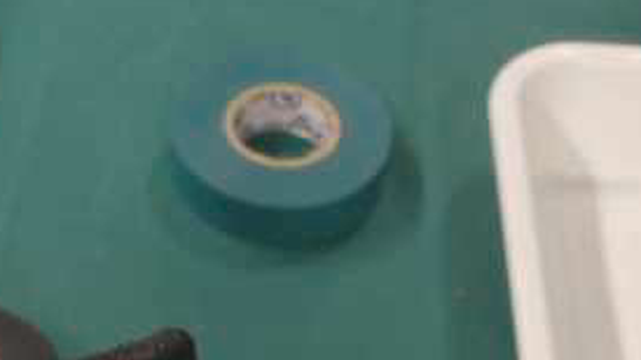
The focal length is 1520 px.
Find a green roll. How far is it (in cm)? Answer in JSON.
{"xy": [279, 141], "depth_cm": 48.6}
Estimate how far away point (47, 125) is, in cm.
48.0
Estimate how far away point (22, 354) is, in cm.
40.7
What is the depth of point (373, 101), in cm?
48.6
